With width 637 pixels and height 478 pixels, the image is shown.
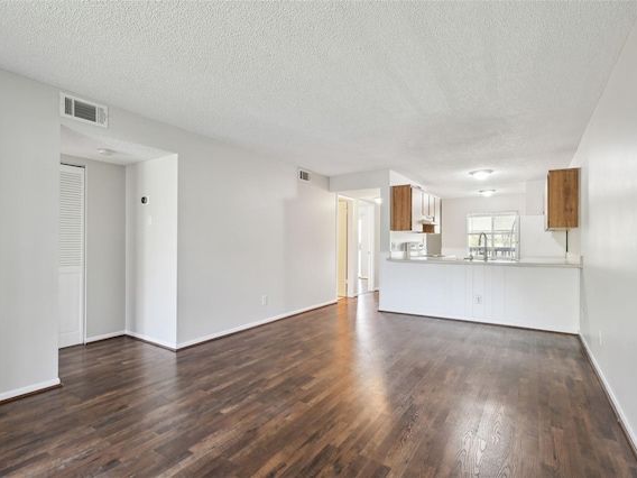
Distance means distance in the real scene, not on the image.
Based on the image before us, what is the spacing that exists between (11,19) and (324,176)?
4.87 metres

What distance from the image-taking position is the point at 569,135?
13.1ft

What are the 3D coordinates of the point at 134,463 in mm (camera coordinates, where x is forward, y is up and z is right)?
(1873, -1272, -1044)

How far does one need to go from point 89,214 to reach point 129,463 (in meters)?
3.41

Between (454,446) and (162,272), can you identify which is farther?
(162,272)

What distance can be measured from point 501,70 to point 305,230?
395 cm

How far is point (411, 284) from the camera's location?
573 cm

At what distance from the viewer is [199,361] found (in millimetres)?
3488

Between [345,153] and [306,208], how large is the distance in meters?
1.45

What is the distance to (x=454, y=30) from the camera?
2074 millimetres

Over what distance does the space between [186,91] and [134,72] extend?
43 cm

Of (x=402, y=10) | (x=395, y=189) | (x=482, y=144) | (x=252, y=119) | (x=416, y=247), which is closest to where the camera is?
(x=402, y=10)

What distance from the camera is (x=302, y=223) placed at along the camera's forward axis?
5.86 meters

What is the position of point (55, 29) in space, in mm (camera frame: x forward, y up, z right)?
(2121, 1340, -1683)

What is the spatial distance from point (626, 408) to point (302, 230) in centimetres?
455

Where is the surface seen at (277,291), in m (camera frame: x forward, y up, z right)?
(5.33, -0.84, -0.66)

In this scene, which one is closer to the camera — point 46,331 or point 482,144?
point 46,331

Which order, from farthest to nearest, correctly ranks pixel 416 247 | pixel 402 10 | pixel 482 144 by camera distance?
pixel 416 247, pixel 482 144, pixel 402 10

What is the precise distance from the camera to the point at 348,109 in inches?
130

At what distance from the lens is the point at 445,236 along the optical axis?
1017cm

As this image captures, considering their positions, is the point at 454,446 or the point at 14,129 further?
the point at 14,129

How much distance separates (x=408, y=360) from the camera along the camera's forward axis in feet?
11.5

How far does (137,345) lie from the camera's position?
13.5ft
